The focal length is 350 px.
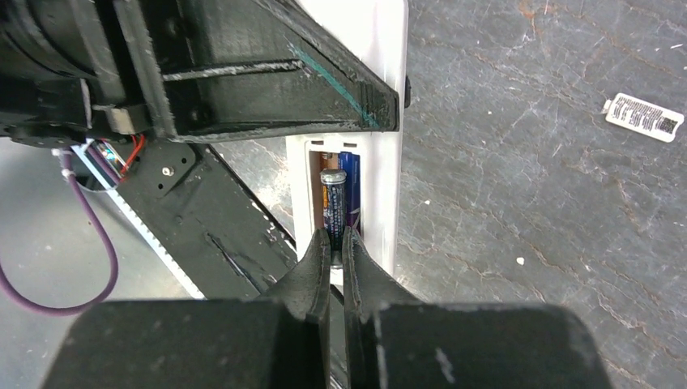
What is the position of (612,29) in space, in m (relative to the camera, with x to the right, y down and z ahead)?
(0.224, -0.137, 0.287)

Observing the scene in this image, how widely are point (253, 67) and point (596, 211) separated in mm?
314

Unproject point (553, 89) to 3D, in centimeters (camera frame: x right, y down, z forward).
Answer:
(18.3, -9.1, 29.9)

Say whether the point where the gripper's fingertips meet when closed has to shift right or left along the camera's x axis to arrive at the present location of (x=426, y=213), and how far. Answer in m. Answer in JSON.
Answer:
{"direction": "right", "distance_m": 0.081}

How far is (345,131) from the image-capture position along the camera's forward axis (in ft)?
0.411

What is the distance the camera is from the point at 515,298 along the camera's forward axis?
0.320 metres

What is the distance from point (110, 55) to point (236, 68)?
0.042 m

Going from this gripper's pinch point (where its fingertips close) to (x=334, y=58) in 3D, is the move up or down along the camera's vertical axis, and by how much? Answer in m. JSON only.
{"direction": "up", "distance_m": 0.062}

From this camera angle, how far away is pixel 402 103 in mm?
130

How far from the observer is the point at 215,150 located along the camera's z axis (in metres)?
0.370

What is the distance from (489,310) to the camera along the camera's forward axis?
0.033 m

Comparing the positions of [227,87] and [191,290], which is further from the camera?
[191,290]

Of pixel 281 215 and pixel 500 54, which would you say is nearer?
pixel 500 54

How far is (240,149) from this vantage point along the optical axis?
1.185 ft

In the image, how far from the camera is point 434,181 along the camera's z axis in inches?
12.81

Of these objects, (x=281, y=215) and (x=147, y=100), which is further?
(x=281, y=215)

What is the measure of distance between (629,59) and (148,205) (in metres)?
0.477

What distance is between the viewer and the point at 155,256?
390 millimetres

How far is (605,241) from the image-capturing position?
30.1 centimetres

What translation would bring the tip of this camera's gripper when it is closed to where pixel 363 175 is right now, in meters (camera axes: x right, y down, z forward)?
(0.010, -0.025, -0.010)

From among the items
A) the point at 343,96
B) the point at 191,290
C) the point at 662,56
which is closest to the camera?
the point at 343,96

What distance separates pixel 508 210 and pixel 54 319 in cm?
53.1

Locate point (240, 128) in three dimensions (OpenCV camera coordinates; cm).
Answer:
(-3.8, -2.5, 13.1)

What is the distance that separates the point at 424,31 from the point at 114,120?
0.276 metres

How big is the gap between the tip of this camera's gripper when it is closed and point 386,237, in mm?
22

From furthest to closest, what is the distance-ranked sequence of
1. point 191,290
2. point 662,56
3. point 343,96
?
point 191,290 > point 662,56 > point 343,96

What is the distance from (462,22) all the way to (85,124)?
0.333 m
